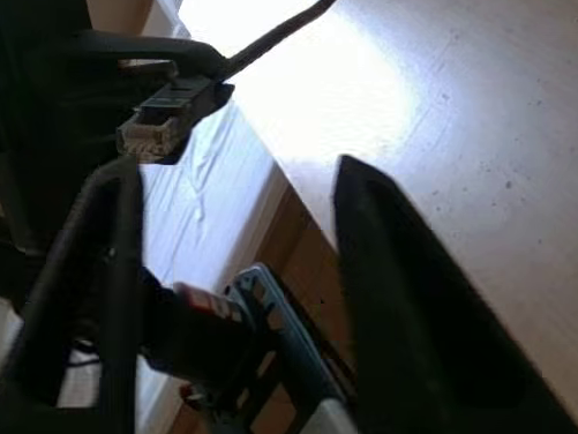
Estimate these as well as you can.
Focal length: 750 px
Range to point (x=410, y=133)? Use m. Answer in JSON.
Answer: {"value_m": 0.570}
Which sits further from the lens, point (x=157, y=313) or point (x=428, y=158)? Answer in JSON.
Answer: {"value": "point (x=157, y=313)"}
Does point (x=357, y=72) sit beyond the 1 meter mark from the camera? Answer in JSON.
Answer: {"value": false}
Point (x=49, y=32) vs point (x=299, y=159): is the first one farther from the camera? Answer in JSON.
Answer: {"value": false}
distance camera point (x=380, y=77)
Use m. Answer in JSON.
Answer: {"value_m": 0.628}
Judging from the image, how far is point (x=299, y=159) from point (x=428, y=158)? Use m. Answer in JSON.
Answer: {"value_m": 0.187}
